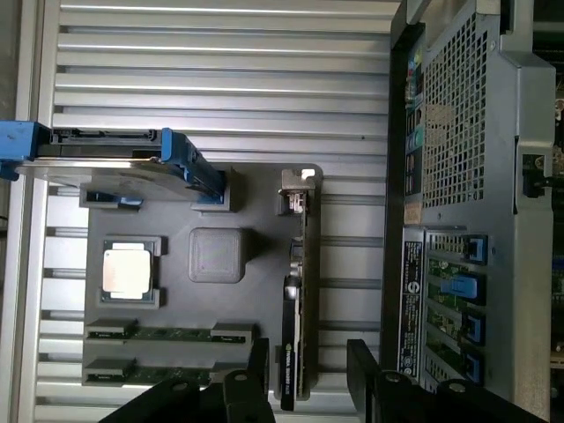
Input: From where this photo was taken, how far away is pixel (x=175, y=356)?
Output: about 0.304 m
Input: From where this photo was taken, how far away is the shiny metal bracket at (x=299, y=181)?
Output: about 0.199 m
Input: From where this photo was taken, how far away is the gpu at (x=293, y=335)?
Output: about 0.243 m
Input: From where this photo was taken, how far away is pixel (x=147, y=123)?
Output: about 0.330 m
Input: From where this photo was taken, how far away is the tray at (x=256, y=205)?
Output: about 0.318 m
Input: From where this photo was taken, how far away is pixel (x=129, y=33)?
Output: about 0.335 m
